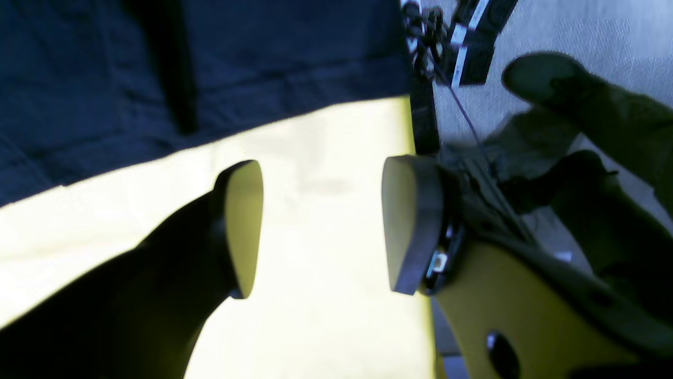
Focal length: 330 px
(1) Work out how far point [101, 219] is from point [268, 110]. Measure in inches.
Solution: roughly 6 in
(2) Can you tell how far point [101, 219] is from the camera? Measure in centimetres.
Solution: roughly 21 cm
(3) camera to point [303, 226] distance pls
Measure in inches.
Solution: roughly 9 in
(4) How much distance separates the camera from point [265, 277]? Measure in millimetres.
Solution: roughly 257 mm
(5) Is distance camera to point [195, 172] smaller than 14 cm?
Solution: no
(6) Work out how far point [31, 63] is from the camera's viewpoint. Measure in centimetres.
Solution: roughly 16 cm
